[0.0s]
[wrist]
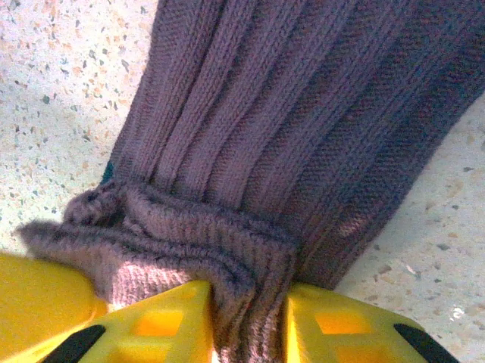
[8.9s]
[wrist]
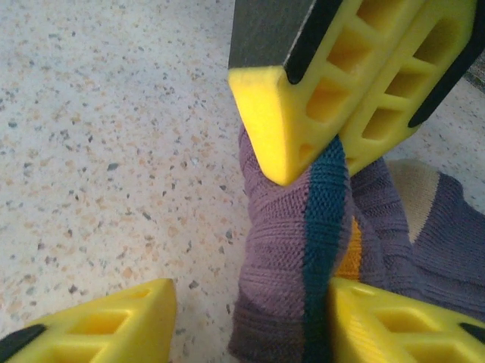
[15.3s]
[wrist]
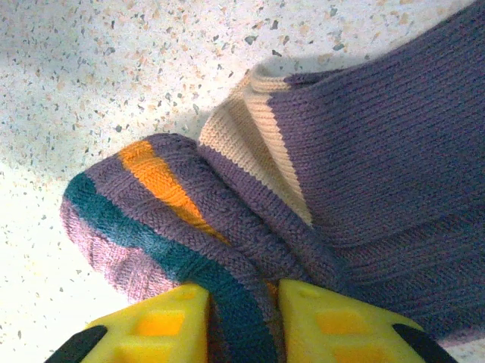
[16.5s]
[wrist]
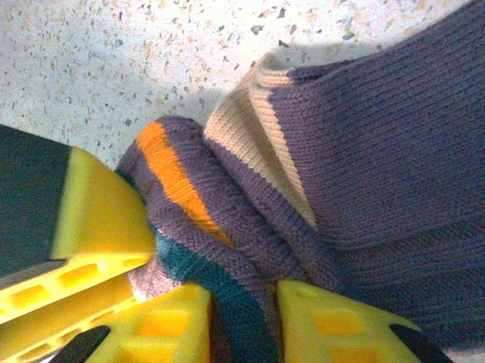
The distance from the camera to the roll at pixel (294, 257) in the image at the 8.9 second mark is 0.076 meters.
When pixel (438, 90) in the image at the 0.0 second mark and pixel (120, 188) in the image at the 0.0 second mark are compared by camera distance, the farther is pixel (120, 188) in the image at the 0.0 second mark.
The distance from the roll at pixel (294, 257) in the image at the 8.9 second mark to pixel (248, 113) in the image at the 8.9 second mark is 0.044 meters.
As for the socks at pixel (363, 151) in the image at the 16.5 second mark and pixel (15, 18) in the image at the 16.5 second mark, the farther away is pixel (15, 18) in the image at the 16.5 second mark.
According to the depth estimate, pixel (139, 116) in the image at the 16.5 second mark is 0.132 meters from the camera.
